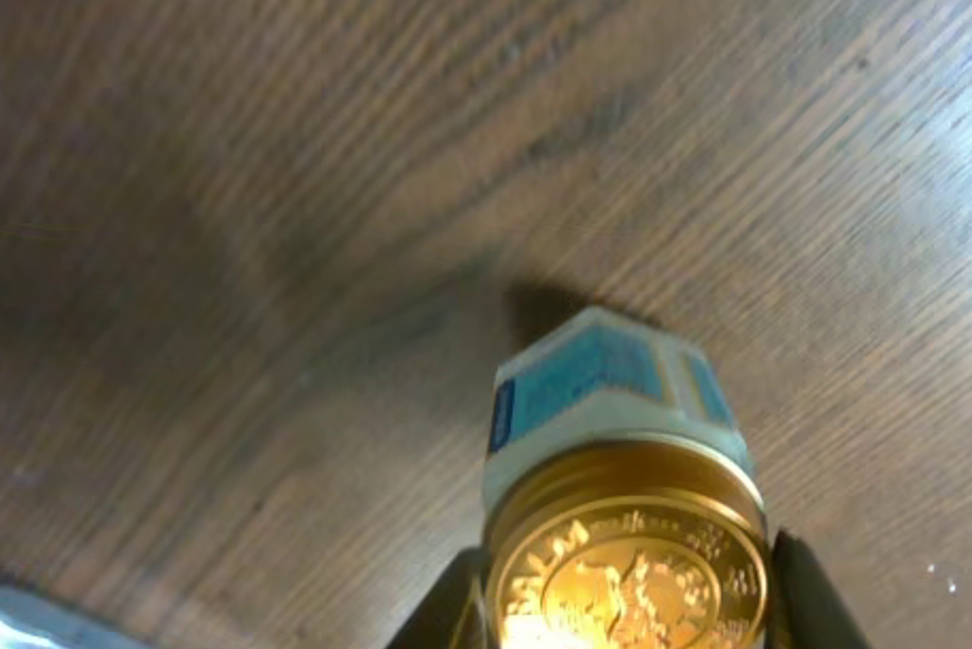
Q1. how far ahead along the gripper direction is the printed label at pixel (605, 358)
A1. 25 mm

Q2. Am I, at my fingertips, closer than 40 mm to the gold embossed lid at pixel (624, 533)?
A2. Yes

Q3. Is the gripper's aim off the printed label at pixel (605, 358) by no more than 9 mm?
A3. No

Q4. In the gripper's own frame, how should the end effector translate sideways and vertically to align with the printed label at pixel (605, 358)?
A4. Right: 3 mm and up: 22 mm

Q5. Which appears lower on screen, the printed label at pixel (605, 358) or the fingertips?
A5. The fingertips

